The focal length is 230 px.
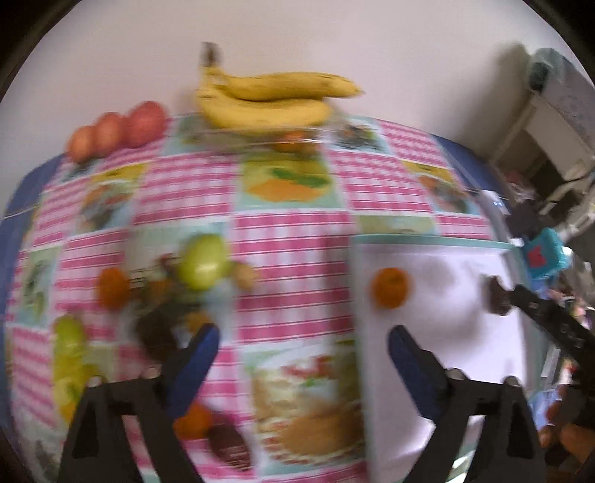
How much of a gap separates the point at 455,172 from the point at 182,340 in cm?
47.5

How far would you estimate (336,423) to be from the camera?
0.150 meters

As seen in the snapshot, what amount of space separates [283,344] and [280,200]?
139 millimetres

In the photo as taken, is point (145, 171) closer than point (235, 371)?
No

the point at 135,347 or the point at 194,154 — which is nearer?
the point at 135,347

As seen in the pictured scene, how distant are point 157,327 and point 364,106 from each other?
44.9 centimetres

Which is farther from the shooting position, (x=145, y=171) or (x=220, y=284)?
(x=145, y=171)

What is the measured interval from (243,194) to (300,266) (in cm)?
9.8

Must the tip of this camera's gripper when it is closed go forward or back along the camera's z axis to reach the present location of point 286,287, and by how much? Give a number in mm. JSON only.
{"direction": "forward", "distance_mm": 66}

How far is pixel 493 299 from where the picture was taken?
205 millimetres

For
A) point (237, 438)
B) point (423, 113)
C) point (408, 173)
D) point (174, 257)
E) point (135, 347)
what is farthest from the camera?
point (423, 113)

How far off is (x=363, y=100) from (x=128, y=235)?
16.57 inches

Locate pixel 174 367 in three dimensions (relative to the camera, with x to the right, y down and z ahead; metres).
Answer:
(-0.045, 0.038, 0.066)

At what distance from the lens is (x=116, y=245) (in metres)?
0.185

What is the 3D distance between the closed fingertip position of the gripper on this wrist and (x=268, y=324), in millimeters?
59

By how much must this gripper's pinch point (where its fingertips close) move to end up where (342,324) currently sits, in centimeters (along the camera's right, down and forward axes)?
(3.6, 1.9, 5.7)

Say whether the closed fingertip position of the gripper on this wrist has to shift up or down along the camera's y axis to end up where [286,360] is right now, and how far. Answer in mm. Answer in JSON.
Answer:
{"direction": "down", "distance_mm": 44}

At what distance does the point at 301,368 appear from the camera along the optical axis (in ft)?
0.549

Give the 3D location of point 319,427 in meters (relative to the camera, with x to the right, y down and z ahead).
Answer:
(0.015, 0.133, 0.147)

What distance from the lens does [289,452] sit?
0.134m

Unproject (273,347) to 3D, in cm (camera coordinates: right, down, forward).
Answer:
(-2.2, 6.8, 17.2)

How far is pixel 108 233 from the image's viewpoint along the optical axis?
18.8cm

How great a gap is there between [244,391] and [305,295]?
9.6 centimetres

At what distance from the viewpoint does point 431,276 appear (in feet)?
0.703

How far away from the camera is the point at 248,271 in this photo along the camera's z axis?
17.7cm

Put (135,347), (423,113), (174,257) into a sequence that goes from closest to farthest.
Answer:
(135,347)
(174,257)
(423,113)

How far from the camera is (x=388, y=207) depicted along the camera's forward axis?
9.60 inches
